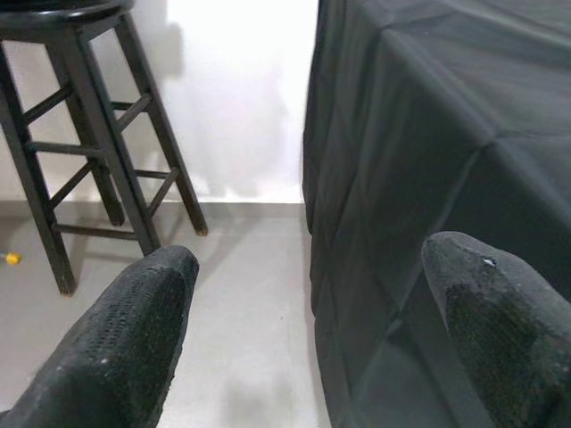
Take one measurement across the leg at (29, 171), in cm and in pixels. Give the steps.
True size ≈ 4.4 cm
Edge pixels: (19, 175), (40, 169)
Size in pixels = √((40 - 19)² + (175 - 169)²) = 22 px
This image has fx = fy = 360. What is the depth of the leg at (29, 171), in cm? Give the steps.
Depth = focal length · true size / size in pixels = 360 · 4.4 / 22 = 72.0 cm
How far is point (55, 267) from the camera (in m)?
0.85
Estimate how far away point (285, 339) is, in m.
0.83
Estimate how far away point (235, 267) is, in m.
0.95
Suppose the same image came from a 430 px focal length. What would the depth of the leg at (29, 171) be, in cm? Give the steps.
Depth = focal length · true size / size in pixels = 430 · 4.4 / 22 = 86.0 cm
